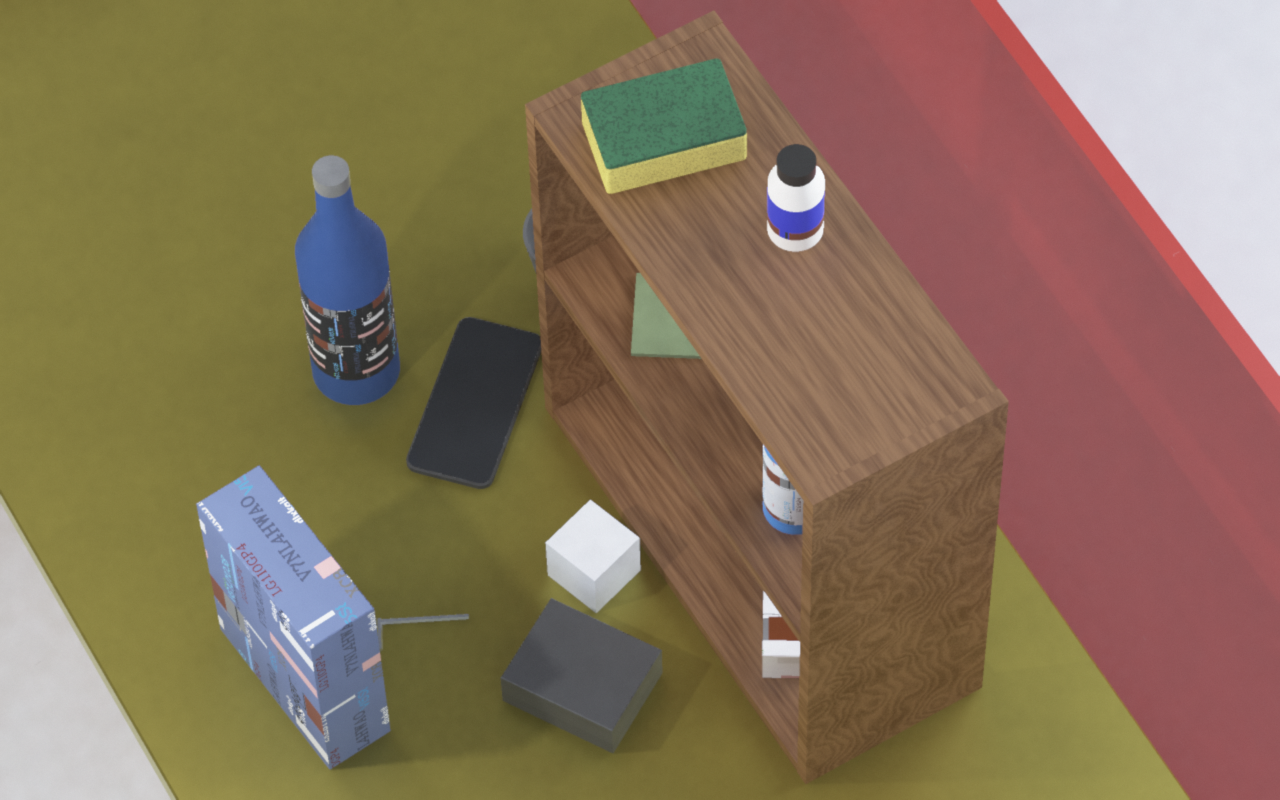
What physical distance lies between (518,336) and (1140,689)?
827 mm

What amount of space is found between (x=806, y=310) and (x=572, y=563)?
0.440 m

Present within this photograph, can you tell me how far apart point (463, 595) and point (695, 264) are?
495 mm

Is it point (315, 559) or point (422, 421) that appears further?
point (422, 421)

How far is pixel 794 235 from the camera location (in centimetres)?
359.9

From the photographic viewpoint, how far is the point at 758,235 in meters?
3.626

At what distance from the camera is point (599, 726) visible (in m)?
3.876

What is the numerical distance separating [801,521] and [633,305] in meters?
0.253

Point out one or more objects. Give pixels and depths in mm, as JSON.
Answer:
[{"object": "phone", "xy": [474, 403], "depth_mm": 4073}, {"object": "sponge", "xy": [663, 125], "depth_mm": 3633}]

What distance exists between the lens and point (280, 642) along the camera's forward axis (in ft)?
12.478

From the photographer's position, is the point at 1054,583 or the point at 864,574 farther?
the point at 1054,583

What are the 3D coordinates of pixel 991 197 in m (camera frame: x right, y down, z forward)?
(0.321, -0.185, 4.347)

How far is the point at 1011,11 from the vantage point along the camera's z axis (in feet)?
17.098

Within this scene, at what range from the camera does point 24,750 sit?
15.613ft

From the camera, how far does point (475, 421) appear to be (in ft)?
13.333

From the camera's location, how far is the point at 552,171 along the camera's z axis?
3764mm

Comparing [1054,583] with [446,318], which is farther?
[1054,583]

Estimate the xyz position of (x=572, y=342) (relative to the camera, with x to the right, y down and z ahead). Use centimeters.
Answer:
(-5.6, -4.8, 399.0)
